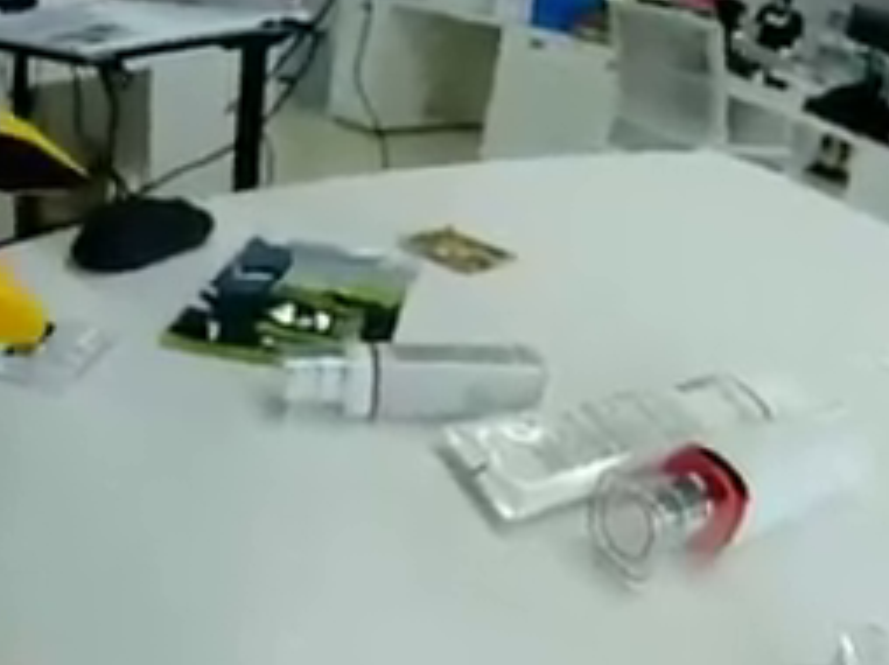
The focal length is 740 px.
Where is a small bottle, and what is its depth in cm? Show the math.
Position in the image: (362, 383)
Opposite edges: (281, 381), (544, 381)
Size in pixels = 544 - 281 = 263 px
Real size ~ 12.2 cm
Distance = focal length * real size / size in pixels = 740 * 12.2 / 263 = 34.3 cm
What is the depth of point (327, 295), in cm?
41.5
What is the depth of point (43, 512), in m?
0.251
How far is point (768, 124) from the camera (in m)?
2.215
